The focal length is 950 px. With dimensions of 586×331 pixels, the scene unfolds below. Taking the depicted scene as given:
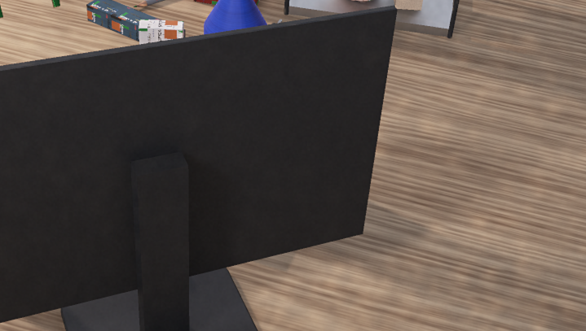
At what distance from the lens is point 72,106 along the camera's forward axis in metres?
0.927

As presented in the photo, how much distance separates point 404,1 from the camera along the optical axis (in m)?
1.795

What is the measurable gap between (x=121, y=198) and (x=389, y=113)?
0.659 m

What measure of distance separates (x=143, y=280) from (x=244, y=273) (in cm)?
21.8

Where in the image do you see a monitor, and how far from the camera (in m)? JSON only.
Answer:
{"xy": [167, 179], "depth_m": 0.996}

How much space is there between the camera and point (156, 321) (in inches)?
44.41

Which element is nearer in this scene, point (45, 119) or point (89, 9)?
point (45, 119)

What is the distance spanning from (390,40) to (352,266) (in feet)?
1.238

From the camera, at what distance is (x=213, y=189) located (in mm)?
1067

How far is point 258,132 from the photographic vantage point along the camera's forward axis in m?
1.042

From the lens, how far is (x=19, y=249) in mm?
1013

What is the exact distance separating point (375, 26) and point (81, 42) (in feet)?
2.654

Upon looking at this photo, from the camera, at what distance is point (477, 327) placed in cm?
122.0

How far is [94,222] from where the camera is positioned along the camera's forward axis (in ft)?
3.378

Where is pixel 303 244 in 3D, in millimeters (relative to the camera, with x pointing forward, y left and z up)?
(1186, -13, -99)

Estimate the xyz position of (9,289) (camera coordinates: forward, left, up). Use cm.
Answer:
(104.3, 30.9, -13.6)
